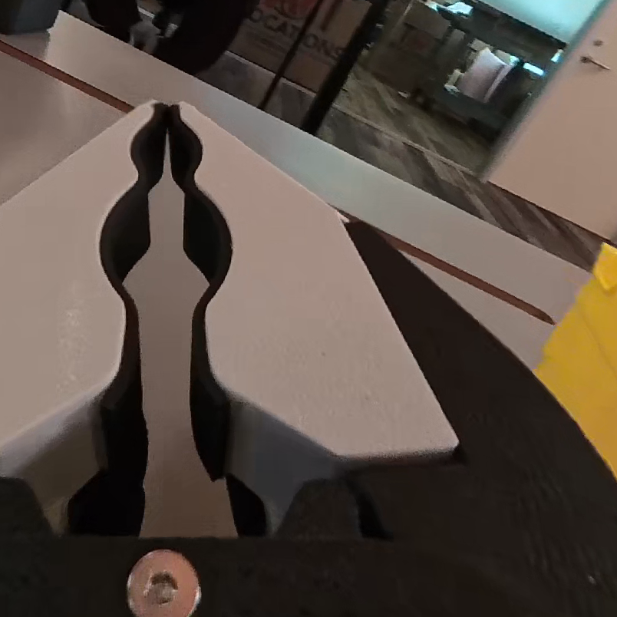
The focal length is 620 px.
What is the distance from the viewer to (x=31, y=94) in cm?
35.1

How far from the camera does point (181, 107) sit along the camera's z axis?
127 millimetres

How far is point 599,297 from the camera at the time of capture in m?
0.276

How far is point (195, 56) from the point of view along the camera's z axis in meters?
1.976

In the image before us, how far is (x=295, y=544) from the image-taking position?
0.060m
